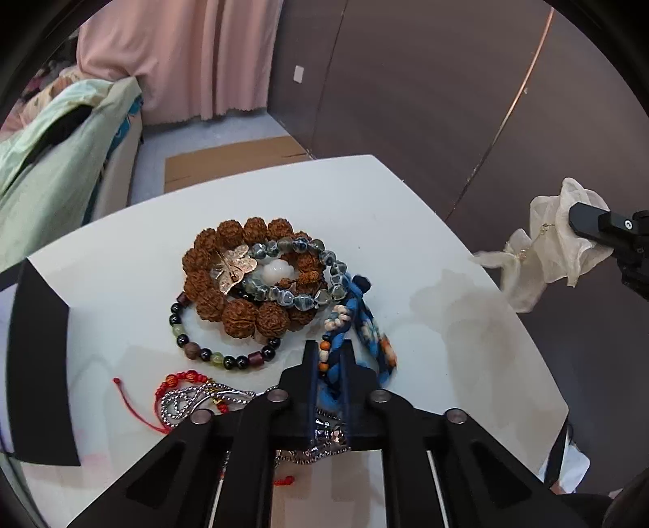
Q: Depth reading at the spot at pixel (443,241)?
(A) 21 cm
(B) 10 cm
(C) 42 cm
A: A
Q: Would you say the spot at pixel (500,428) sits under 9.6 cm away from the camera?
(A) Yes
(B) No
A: B
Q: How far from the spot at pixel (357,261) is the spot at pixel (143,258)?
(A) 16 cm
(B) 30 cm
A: A
